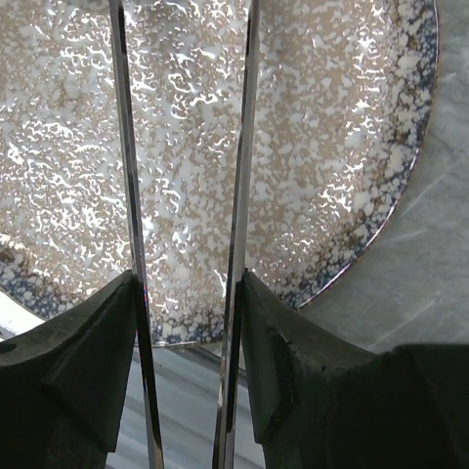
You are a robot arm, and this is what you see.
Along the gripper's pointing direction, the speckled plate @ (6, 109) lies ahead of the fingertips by 10.5 cm.
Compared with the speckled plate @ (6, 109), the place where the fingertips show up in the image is lower.
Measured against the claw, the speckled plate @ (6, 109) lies left.
